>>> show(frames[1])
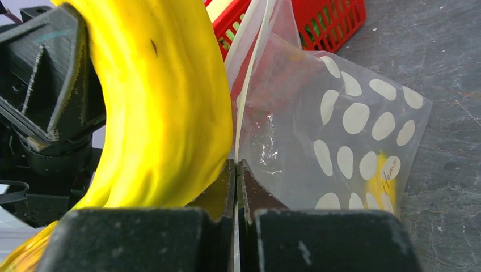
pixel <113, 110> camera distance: 11cm
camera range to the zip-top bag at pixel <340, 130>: 23cm
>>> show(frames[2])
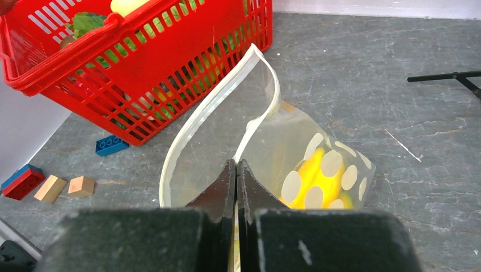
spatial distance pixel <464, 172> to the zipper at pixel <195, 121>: 38cm
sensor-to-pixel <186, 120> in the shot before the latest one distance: 11cm
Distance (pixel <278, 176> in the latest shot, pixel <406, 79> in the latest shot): 39cm
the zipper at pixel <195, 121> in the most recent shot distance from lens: 21cm
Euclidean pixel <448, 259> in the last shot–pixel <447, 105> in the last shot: 23cm
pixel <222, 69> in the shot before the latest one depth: 13cm
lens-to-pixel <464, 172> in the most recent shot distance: 34cm
